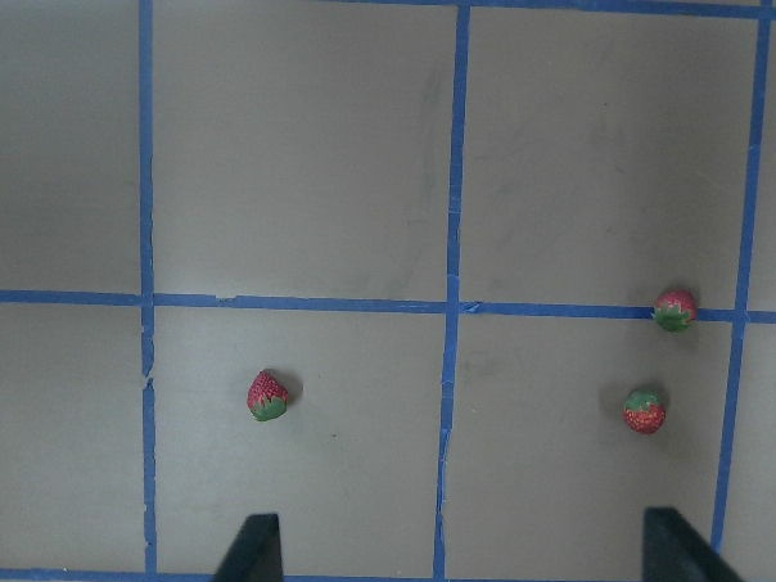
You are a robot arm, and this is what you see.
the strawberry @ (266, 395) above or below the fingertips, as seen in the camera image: Above.
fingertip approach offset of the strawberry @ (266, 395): 12 inches.
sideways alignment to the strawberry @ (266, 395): 5 inches left.
